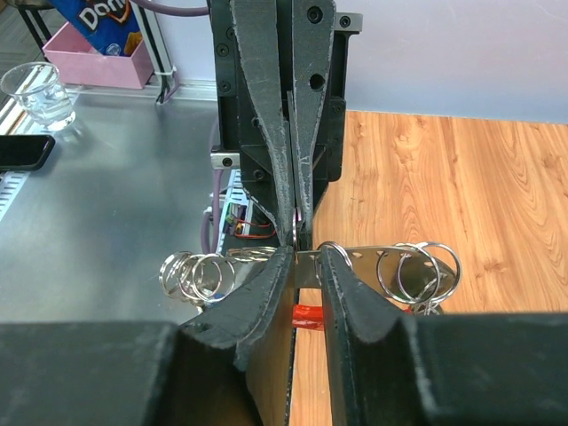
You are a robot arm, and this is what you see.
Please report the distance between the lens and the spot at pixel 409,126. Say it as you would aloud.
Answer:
seventy-one centimetres
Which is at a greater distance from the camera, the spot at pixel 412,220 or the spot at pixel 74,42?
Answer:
the spot at pixel 74,42
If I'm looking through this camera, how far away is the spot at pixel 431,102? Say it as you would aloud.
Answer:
seventy-five centimetres
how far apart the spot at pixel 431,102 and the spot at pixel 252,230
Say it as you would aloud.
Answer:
forty-six centimetres
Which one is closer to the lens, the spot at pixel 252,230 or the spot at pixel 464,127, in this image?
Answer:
the spot at pixel 252,230
